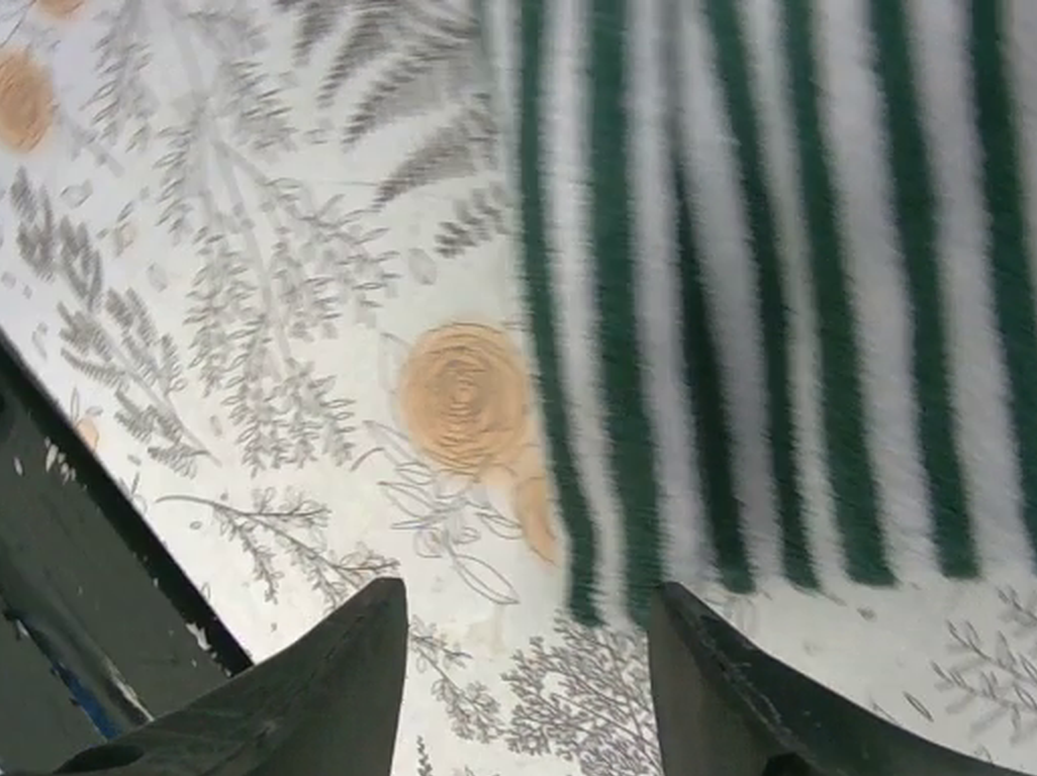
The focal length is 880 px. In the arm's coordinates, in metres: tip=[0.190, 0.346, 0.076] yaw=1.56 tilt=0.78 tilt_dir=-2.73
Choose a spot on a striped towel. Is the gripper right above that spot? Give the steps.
Striped towel: at (953, 247)
Spot straight below the gripper: (627, 522)
Gap right in the picture ≈ 0.064 m
Gap up in the picture ≈ 0.060 m
Picture right, in the arm's axes = (cos(yaw), sin(yaw)) = (cos(1.56), sin(1.56)) = (0.011, 1.000)
Picture up, in the arm's axes = (-sin(yaw), cos(yaw)) = (-1.000, 0.011)
Move = gap right · picture right + gap up · picture up = 0.064 · (0.011, 1.000) + 0.060 · (-1.000, 0.011) = (-0.059, 0.065) m
Target = tip + move = (0.190, 0.346) + (-0.059, 0.065) = (0.131, 0.411) m
Length of the move = √((-0.059)² + 0.065²) = 0.088 m
Lined up (within 0.02 m)? 0.088 ≥ 0.02, so no
